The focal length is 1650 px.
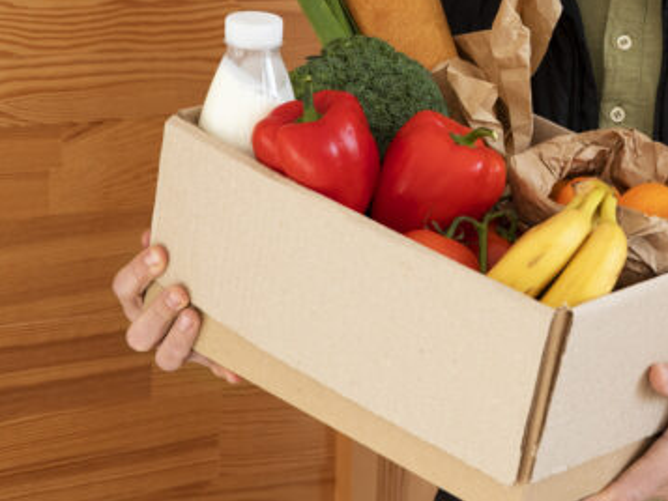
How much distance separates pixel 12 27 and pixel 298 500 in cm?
67

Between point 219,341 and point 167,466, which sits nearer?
point 219,341

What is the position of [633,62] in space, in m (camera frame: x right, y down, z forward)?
(0.27, -0.17, 1.44)

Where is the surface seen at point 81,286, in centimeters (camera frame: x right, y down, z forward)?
(-28, 4, 192)

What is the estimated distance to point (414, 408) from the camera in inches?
45.6

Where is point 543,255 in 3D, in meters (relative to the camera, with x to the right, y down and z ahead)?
(0.14, 0.00, 1.09)

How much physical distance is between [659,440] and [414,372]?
0.19 metres

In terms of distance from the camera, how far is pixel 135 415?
1970 millimetres

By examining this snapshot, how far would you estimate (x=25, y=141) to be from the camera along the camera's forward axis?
6.13 ft

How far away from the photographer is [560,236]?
1.09 metres

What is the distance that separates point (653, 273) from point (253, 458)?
3.25 feet

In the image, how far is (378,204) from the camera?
1192mm

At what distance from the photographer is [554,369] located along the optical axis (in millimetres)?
1054

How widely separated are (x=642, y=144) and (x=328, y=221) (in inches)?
9.9

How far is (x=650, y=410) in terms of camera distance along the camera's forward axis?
45.9 inches

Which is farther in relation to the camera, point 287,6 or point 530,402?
point 287,6

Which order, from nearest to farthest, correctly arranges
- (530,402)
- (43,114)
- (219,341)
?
(530,402) → (219,341) → (43,114)

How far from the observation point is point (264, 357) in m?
1.29

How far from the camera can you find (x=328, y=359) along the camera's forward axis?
3.98 feet

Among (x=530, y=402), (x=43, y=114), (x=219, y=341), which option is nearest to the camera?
(x=530, y=402)

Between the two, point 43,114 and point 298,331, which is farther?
point 43,114

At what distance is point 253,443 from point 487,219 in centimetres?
94

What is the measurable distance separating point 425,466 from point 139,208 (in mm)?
821
